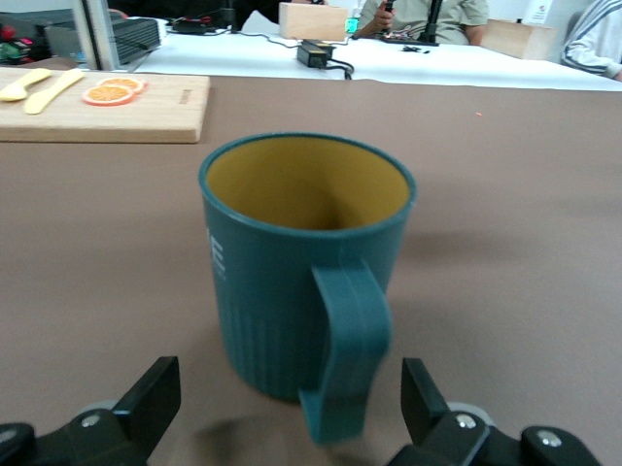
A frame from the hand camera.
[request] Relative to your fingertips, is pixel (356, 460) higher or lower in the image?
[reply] Lower.
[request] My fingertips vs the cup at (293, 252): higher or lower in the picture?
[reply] Lower.
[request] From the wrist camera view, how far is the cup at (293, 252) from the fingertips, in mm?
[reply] 73mm.
